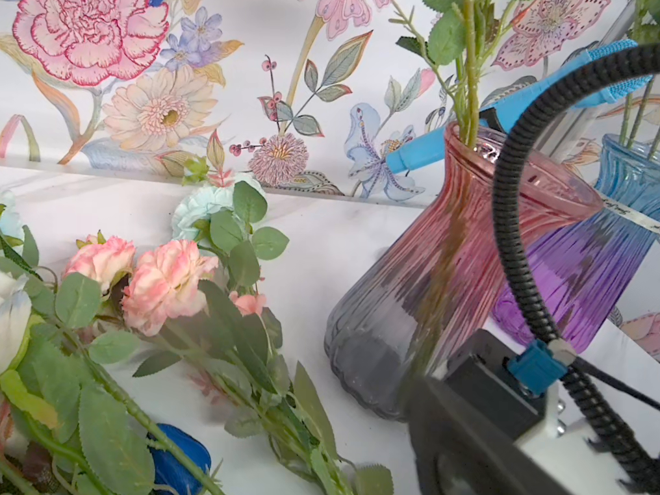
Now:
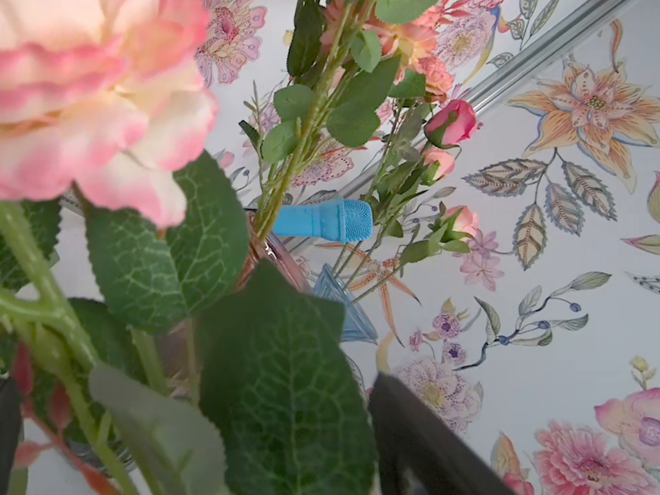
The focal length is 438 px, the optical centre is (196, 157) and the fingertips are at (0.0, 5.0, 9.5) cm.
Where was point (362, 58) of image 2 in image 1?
out of view
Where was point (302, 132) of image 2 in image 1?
[465, 15]
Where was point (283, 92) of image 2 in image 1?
out of view
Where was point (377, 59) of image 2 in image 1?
out of view
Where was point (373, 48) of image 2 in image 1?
out of view
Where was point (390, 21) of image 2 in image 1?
out of view
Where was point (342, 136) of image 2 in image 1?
out of view
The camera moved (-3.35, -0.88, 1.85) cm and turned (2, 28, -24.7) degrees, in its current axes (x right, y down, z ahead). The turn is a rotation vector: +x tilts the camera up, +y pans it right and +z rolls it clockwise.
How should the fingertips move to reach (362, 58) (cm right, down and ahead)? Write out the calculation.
Same point in image 1: out of view, so can't triangulate
Depth: about 27.7 cm
Right of the camera: about 10.5 cm
Down from the camera: about -5.9 cm
From the fingertips = (right, down, depth) - fingertips = (10.5, -5.9, 27.7) - (0.0, 5.0, 9.5) = (10.5, -10.9, 18.2) cm
Would closing now pinch that exact spot? no
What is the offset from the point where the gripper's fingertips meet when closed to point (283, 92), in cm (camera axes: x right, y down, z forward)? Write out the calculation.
Same point in image 1: out of view, so can't triangulate
Depth: about 31.9 cm
Right of the camera: about 6.4 cm
Down from the camera: about -4.4 cm
From the fingertips = (right, down, depth) - fingertips = (6.4, -4.4, 31.9) - (0.0, 5.0, 9.5) = (6.4, -9.4, 22.4) cm
Would closing now pinch that exact spot? no
